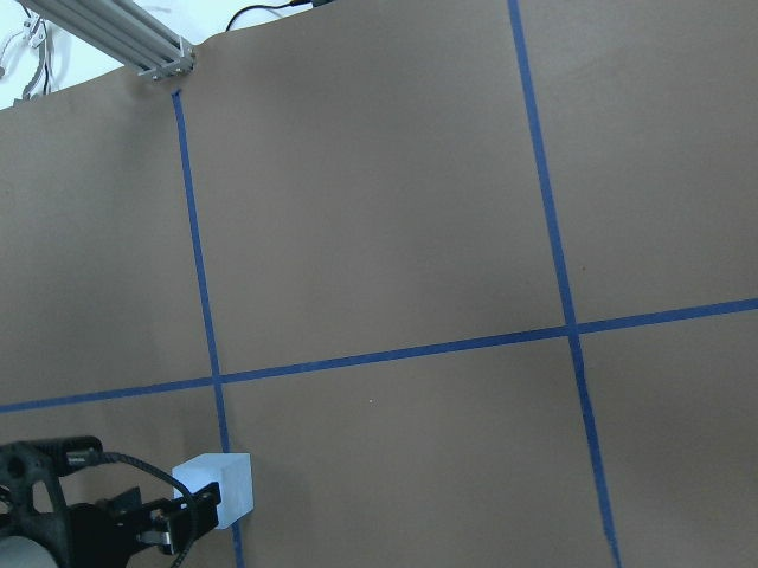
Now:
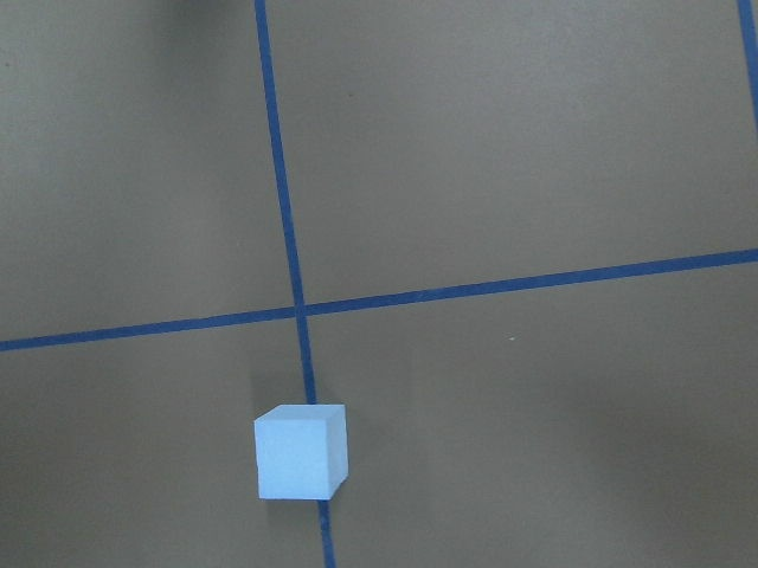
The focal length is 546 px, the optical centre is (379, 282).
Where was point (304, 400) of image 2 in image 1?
[221, 449]
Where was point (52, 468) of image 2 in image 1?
[42, 503]
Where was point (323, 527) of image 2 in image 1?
[237, 549]
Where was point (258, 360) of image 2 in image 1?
[187, 418]
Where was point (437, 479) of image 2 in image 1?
[319, 513]
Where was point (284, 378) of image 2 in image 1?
[206, 432]
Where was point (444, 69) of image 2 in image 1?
[316, 191]
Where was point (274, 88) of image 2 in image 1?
[195, 207]
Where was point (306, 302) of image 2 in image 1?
[221, 373]
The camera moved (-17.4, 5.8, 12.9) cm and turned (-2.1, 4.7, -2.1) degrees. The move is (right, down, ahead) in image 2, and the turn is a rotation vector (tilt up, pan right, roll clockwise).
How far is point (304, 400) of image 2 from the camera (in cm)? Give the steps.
Match in image 1: (221, 449)
Lens distortion: small
Corrected for the turn = (221, 449) rotated by (2.1, -4.7, 2.1) degrees = (167, 425)
Parallax in x = 167 - 304 = -137 px
Pixels from centre = 167 - 379 = -212 px
Depth = (focal length · move right - pixels from centre · move ahead) / parallax = (546 · (-17.4) - (-212) · 12.9) / (-137) = (-9500.4 - (-2734.8)) / (-137) = -6765.6 / (-137) = 49.4 cm
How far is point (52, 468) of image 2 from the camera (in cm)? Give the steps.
Match in image 1: (42, 503)
Lens distortion: small
Corrected for the turn = (42, 503) rotated by (2.1, -4.7, 2.1) degrees = (-26, 478)
Parallax in x = -26 - 52 = -78 px
Pixels from centre = -26 - 379 = -405 px
Depth = (focal length · move right - pixels from centre · move ahead) / parallax = (546 · (-17.4) - (-405) · 12.9) / (-78) = (-9500.4 - (-5224.5)) / (-78) = -4275.9 / (-78) = 54.8 cm
